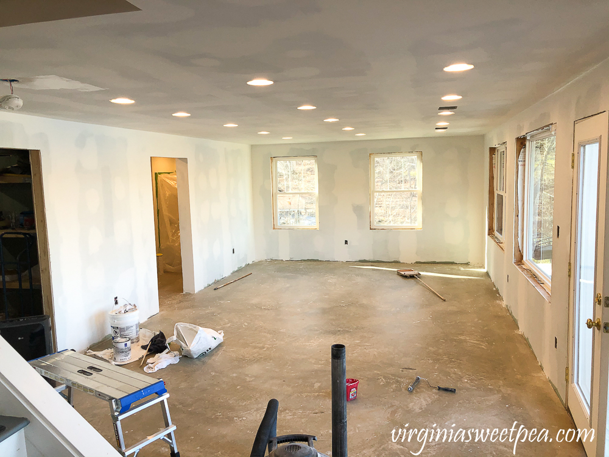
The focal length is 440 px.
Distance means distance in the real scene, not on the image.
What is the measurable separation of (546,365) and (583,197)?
162cm

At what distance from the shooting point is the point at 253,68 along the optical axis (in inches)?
96.7

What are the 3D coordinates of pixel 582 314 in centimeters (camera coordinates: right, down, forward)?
(182, 56, 288)

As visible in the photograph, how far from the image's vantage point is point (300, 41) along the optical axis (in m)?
1.96

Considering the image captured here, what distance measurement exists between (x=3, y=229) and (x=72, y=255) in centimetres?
79

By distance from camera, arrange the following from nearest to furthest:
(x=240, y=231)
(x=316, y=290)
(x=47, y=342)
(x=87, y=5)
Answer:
(x=87, y=5)
(x=47, y=342)
(x=316, y=290)
(x=240, y=231)

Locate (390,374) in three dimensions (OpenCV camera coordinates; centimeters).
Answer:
(75, 129, 387)

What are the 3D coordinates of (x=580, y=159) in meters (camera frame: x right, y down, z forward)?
(1.80, -0.45, 2.86)

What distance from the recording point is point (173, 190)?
8086 millimetres

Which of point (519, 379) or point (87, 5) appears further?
point (519, 379)

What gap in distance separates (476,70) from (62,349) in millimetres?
4435

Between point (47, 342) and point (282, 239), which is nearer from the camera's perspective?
point (47, 342)

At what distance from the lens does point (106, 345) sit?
4.80 meters

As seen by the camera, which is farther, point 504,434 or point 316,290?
point 316,290

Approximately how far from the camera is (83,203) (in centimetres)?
473

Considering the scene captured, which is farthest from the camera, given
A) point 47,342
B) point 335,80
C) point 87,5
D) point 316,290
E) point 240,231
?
point 240,231

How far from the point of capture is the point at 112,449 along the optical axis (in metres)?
1.54

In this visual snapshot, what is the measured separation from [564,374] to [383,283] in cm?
400

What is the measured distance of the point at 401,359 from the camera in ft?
13.7

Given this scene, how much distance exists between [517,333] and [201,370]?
3.32 meters

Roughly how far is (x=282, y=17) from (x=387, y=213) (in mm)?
7321

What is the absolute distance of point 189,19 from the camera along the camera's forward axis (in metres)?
1.64

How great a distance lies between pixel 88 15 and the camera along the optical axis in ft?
5.07
